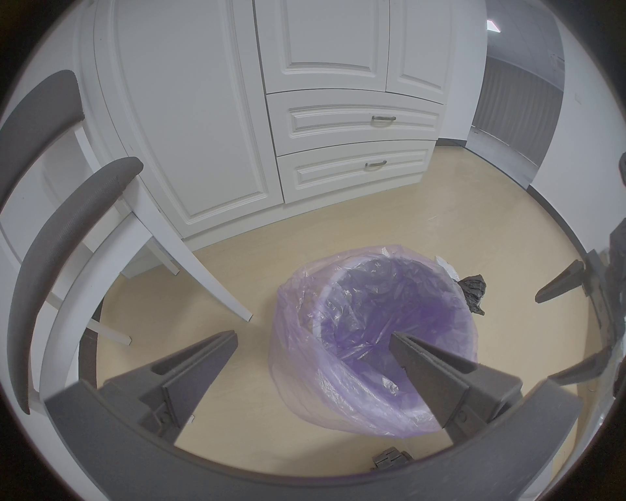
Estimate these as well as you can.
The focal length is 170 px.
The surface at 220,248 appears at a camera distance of 0.608 metres.
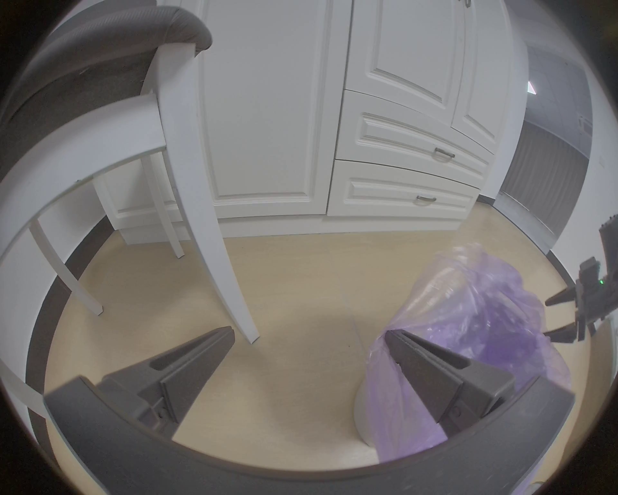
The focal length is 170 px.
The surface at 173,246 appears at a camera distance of 0.426 metres.
